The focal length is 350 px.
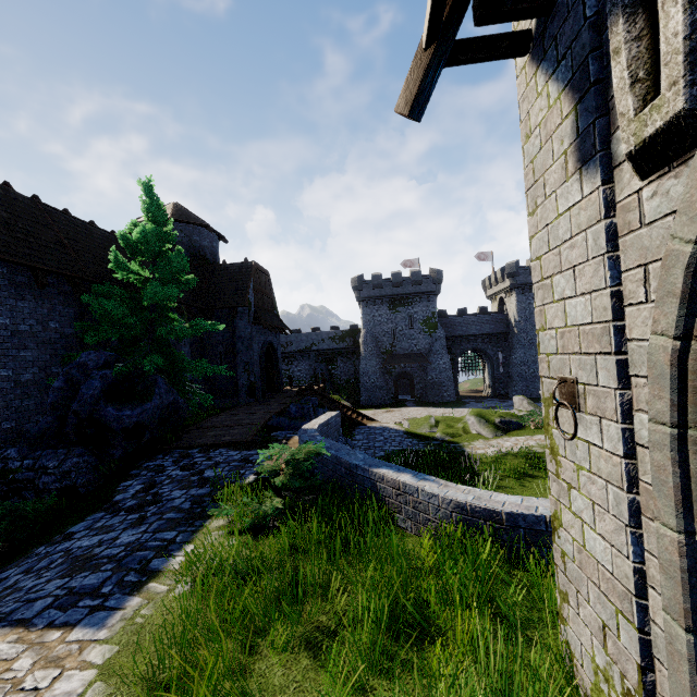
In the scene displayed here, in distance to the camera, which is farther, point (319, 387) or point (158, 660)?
point (319, 387)

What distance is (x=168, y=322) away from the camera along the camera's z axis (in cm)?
1220

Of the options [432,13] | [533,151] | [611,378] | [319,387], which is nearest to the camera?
[611,378]

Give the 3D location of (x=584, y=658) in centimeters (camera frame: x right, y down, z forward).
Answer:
(165, 217, 244)

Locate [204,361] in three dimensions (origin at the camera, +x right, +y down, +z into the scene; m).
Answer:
(-5.39, 0.47, 13.02)

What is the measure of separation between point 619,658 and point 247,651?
273cm

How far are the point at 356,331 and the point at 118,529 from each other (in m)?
43.8

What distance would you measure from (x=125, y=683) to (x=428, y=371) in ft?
144

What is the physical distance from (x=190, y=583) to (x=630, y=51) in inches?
232

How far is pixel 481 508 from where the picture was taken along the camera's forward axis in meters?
4.29

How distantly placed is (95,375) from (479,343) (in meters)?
46.2

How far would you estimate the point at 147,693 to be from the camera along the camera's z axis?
2.64m

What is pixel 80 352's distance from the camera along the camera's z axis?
11.7m

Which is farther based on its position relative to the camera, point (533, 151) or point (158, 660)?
point (158, 660)

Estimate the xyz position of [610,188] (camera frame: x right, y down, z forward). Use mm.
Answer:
(1418, -864, 1887)

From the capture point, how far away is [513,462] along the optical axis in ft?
43.3

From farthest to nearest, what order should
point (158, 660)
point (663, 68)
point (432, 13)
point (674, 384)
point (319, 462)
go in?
point (319, 462)
point (158, 660)
point (432, 13)
point (663, 68)
point (674, 384)

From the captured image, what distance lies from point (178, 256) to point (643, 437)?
42.9 feet

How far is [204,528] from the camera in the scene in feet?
18.2

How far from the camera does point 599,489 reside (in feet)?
6.97

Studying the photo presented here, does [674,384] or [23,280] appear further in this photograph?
[23,280]

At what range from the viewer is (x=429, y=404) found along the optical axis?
140 ft

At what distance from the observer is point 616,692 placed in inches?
82.6
